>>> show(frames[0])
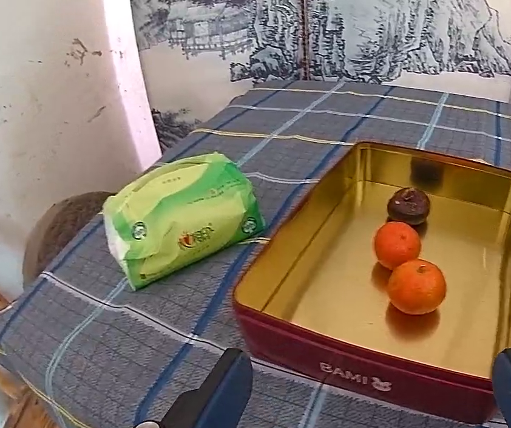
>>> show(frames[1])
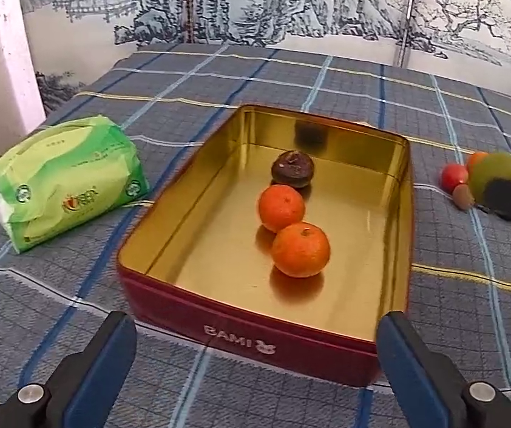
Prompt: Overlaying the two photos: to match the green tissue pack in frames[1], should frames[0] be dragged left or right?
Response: left

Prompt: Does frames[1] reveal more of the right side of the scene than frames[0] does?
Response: yes

